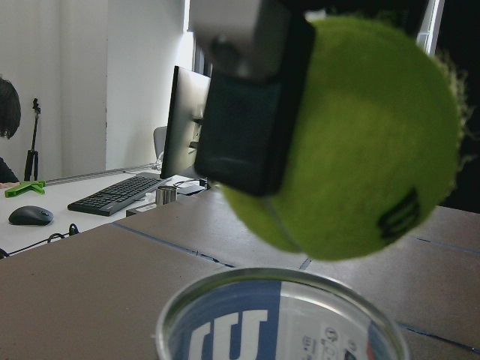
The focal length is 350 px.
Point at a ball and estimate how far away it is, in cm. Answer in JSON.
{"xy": [372, 161], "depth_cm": 11.2}
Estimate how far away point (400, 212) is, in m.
0.127
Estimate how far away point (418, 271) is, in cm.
65.4
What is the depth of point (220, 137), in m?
0.124
